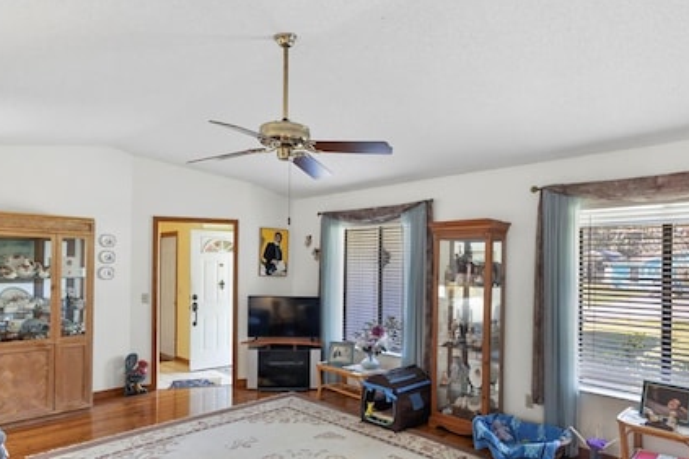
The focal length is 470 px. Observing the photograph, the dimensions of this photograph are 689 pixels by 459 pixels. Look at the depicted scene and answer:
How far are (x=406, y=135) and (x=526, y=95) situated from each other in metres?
1.11

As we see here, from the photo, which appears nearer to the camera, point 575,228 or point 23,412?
point 575,228

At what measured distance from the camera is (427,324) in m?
4.60

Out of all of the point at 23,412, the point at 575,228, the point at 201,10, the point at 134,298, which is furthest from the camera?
the point at 134,298

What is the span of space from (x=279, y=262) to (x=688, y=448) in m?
4.74

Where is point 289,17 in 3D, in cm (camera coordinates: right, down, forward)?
(-25, -97, 226)

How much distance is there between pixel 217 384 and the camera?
5756 millimetres

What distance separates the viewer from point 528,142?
353cm

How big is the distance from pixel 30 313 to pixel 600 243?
5.11 metres

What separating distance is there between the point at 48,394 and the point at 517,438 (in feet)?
14.0

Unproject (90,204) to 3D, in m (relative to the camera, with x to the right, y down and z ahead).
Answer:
(-2.63, -0.24, 5.08)

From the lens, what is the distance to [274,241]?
6338 mm

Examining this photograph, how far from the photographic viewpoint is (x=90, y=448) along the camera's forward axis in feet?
12.3

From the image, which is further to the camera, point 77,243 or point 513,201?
point 77,243

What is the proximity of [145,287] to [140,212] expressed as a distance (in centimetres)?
86

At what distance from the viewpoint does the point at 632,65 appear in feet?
7.55

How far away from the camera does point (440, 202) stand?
15.4 ft

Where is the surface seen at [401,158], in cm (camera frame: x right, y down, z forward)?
(53, -63, 429)

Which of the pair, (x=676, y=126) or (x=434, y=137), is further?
(x=434, y=137)

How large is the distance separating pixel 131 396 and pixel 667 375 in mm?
5121

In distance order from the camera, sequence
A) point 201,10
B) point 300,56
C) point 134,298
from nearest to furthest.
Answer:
point 201,10 < point 300,56 < point 134,298

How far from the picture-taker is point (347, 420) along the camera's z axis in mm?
4346

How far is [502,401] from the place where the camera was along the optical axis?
13.0 feet
